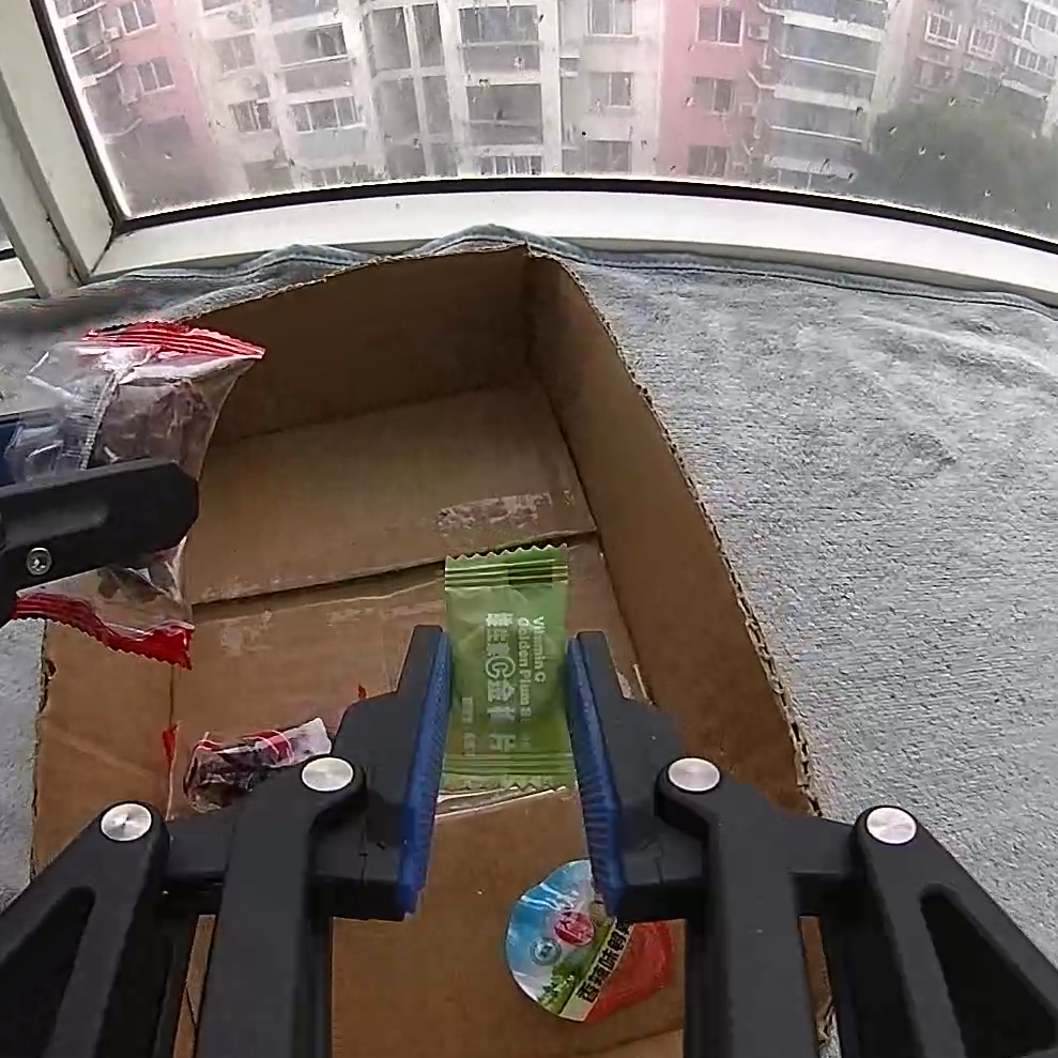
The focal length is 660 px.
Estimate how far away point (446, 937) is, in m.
0.144
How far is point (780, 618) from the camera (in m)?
0.200
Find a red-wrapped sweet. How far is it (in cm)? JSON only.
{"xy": [257, 754], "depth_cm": 15.1}
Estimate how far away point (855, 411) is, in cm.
25.2
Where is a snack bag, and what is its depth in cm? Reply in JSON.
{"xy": [144, 407], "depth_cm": 12.2}
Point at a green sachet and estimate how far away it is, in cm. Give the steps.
Pixel: (505, 663)
Edge pixels: (504, 549), (509, 787)
Size in pixels = sqrt((509 - 504)^2 + (787 - 549)^2) = 238 px
Real size ≈ 4.6 cm
Depth = focal length * real size / size in pixels = 660 * 4.6 / 238 = 12.8 cm
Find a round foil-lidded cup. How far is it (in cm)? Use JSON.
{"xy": [578, 941], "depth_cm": 12.4}
